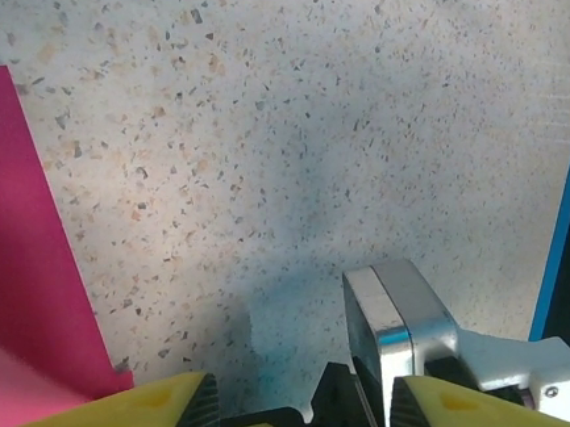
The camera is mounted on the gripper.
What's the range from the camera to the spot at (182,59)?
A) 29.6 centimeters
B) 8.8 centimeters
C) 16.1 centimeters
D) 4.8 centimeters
C
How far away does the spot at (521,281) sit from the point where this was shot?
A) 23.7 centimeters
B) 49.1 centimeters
B
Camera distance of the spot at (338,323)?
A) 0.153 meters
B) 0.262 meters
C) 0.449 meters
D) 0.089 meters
B
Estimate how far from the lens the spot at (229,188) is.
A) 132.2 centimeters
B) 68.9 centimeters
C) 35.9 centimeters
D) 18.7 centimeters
D
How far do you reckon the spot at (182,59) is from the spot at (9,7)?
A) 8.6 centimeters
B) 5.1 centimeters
B
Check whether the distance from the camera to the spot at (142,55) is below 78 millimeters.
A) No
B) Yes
A
